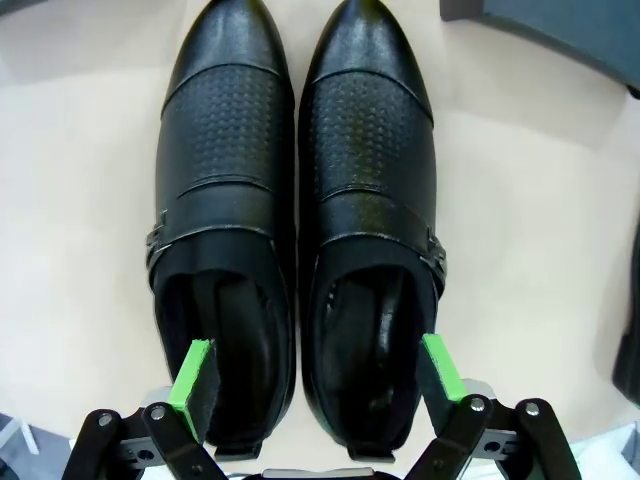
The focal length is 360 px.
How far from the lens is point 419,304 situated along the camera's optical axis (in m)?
0.160

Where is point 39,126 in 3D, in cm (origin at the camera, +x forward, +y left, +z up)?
(20.8, 21.4, 9.1)

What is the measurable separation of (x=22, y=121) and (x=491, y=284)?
15.48 inches

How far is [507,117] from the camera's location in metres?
0.238

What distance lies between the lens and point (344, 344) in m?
0.163

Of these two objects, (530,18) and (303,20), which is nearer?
(530,18)

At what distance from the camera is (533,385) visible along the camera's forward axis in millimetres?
281

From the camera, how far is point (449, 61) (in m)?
0.228

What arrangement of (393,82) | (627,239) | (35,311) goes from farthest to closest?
(627,239) > (35,311) > (393,82)

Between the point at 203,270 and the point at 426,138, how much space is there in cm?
14.3

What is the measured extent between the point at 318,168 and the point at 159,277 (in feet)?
0.302

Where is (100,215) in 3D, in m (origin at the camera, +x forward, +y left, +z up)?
(0.225, 0.156, 0.021)

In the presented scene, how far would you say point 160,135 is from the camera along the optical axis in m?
0.190

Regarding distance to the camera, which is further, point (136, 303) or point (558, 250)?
point (558, 250)

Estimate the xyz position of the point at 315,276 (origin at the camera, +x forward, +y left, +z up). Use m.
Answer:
(0.156, 0.002, -0.013)

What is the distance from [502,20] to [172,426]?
10.16 inches

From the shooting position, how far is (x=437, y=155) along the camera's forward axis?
23.9 cm

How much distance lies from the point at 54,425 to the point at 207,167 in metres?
0.305

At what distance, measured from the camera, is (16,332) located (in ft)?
0.763

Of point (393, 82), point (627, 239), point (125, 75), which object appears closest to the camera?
point (393, 82)

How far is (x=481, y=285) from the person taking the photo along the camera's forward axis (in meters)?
0.258

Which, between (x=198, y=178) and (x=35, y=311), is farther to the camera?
(x=35, y=311)

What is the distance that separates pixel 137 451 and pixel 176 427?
1.8 centimetres
